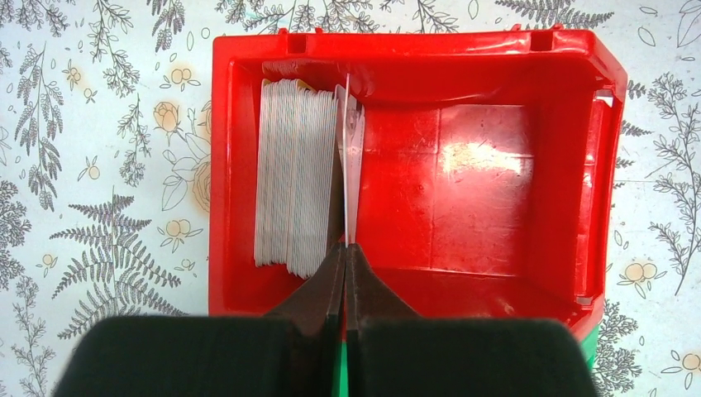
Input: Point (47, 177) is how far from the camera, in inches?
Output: 9.5 in from the camera.
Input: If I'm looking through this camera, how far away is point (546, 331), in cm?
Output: Approximately 3.2 cm.
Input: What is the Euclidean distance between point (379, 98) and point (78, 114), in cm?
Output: approx 20.3 cm
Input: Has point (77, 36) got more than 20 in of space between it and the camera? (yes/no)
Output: no
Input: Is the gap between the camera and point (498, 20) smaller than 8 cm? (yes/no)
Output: no
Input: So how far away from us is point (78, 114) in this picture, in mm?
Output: I'd estimate 235 mm.
